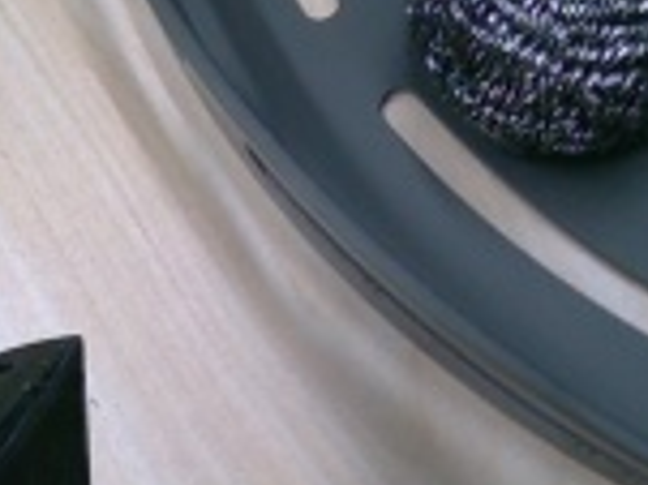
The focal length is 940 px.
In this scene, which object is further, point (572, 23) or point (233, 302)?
point (233, 302)

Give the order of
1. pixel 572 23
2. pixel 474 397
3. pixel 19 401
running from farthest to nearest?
pixel 474 397, pixel 572 23, pixel 19 401

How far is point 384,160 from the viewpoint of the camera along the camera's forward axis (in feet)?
0.604

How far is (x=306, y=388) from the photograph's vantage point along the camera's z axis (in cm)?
17.5

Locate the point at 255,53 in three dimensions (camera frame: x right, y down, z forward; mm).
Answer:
(-14, -37, 190)

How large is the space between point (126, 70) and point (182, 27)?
2.2cm

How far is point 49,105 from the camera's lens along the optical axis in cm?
19.2

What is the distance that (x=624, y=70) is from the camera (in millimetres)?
148

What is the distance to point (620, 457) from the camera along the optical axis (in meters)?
0.157

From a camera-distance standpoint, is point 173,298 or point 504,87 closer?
point 504,87

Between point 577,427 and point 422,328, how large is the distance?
0.103ft

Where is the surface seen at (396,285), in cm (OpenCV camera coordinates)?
(1.2, 0.7, 15.4)

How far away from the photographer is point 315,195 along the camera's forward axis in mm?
157

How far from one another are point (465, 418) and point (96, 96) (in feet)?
0.320

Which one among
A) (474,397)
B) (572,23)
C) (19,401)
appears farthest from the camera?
(474,397)

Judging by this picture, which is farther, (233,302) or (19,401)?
(233,302)

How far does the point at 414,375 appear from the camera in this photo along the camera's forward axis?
17.5 centimetres

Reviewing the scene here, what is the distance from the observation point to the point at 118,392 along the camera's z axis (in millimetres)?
177

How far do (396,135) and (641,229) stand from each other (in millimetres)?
50

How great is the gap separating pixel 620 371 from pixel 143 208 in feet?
0.316

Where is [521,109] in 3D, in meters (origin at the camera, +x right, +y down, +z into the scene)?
(0.033, -0.022, 0.161)

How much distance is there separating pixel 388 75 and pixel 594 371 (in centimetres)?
7.0

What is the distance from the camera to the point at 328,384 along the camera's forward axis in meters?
0.175
